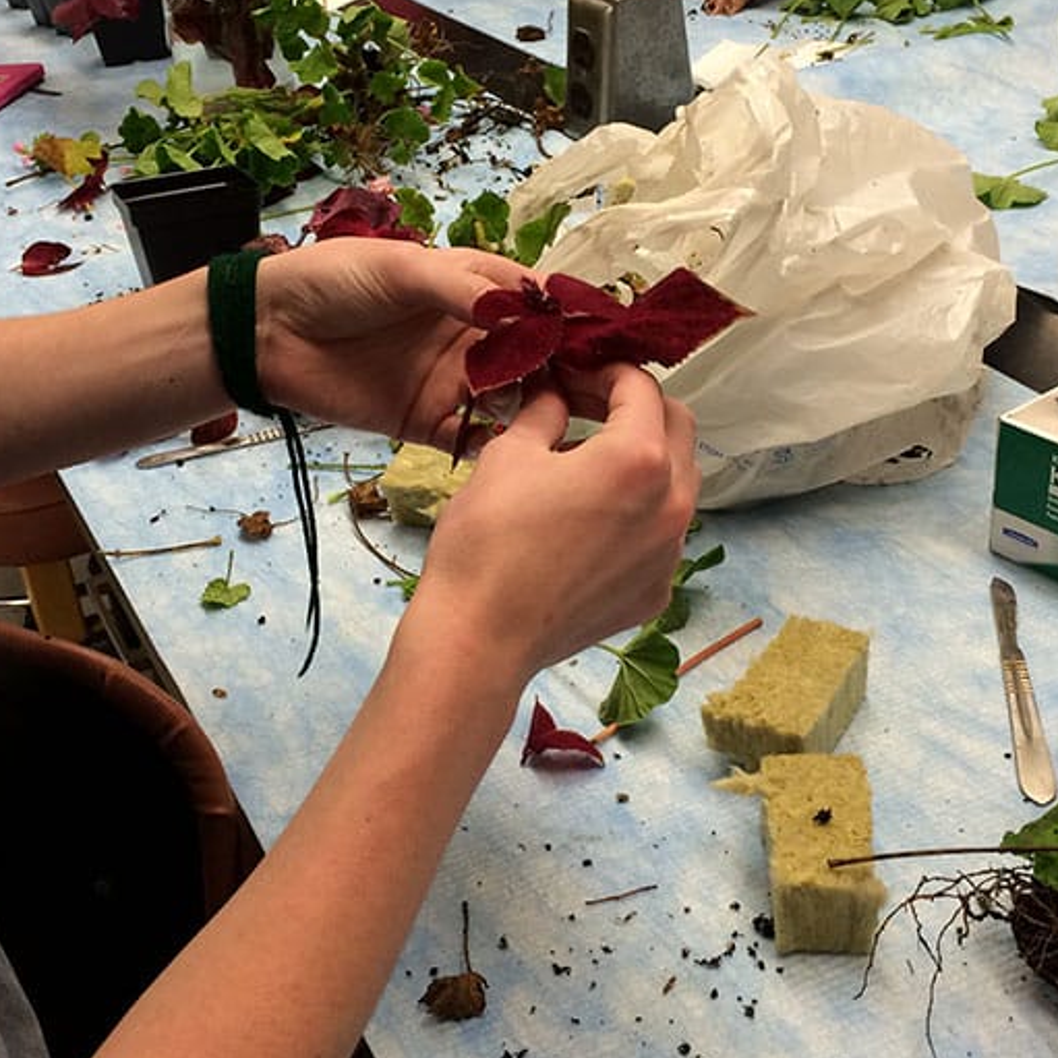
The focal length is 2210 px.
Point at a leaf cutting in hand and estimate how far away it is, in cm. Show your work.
Pixel: (586, 330)
Opposite edges: (464, 355), (750, 311)
Size in pixels = √((750 - 464)² + (355 - 311)²) = 289 px
Real size ≈ 12.3 cm
Depth = focal length × real size / size in pixels = 2210 × 12.3 / 289 = 94.1 cm
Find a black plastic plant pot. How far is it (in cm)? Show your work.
Pixel: (187, 218)
Opposite edges: (125, 234), (261, 199)
Size in pixels = √((261 - 125)² + (234 - 199)²) = 140 px
Real size ≈ 8.6 cm
Depth = focal length × real size / size in pixels = 2210 × 8.6 / 140 = 135.8 cm
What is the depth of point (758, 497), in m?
1.13
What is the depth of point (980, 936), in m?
0.87
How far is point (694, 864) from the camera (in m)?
0.92
